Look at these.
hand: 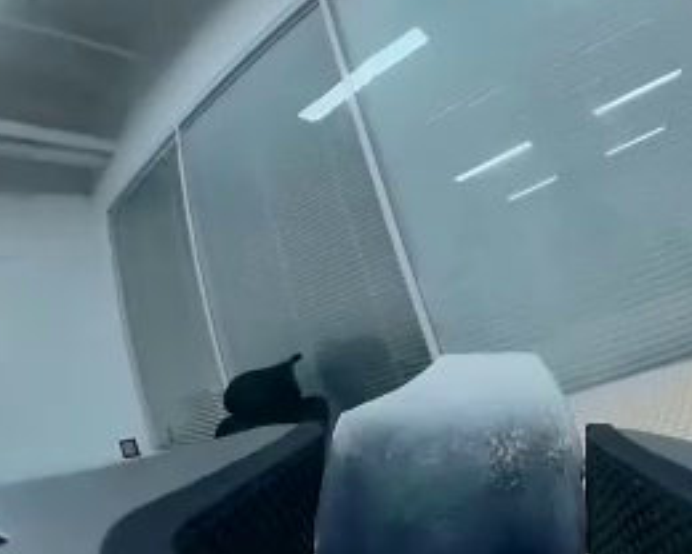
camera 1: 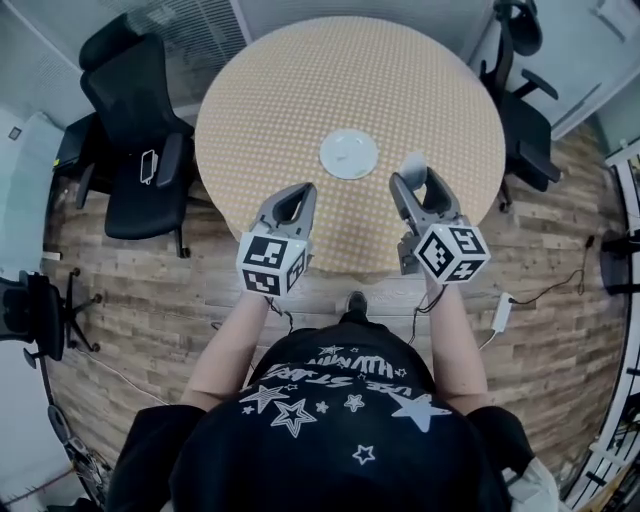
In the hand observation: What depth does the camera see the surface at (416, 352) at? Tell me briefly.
Close to 1.225 metres.
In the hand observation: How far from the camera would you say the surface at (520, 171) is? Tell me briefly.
0.970 metres.
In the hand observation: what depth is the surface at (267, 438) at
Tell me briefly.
Its depth is about 0.088 metres.
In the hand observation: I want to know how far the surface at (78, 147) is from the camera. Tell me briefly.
The surface at (78, 147) sits about 2.404 metres away.
